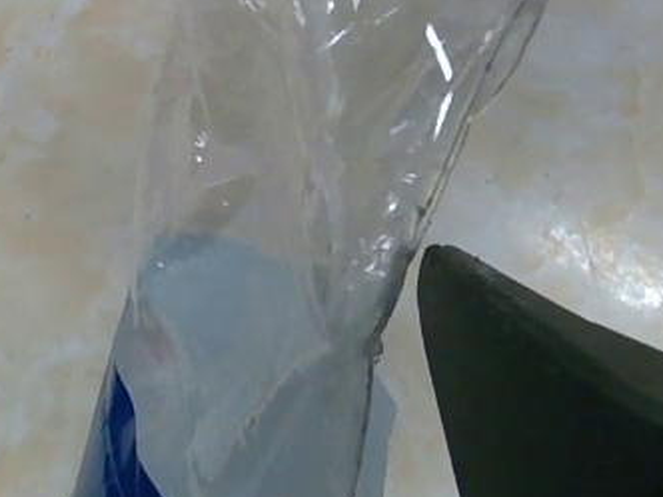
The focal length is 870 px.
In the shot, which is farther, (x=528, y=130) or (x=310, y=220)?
(x=528, y=130)

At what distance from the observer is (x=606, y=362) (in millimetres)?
106

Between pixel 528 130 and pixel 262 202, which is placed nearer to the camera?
pixel 262 202

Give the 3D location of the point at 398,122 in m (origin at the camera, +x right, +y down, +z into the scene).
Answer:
(0.006, -0.012, 0.085)

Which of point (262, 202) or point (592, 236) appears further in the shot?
point (592, 236)

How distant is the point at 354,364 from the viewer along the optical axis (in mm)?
88

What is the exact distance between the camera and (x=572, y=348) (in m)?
0.11

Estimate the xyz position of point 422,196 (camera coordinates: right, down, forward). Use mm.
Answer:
(8, -5, 88)

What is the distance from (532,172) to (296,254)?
9.35 inches

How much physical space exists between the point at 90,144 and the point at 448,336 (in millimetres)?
210

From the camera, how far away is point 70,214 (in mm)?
309

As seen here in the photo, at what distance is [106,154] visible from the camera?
31.4 centimetres

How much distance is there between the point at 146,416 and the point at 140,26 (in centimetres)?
26.0

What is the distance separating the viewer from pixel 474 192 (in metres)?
0.31

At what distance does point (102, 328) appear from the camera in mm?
300

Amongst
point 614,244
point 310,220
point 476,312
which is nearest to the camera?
point 310,220

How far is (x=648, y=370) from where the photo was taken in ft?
0.35

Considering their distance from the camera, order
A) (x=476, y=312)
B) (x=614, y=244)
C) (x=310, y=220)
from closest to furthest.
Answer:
(x=310, y=220), (x=476, y=312), (x=614, y=244)

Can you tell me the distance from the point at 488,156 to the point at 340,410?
0.24 meters

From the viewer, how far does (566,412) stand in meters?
0.10

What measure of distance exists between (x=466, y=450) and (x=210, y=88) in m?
0.07

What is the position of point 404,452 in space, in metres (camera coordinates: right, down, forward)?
(0.021, 0.064, 0.293)
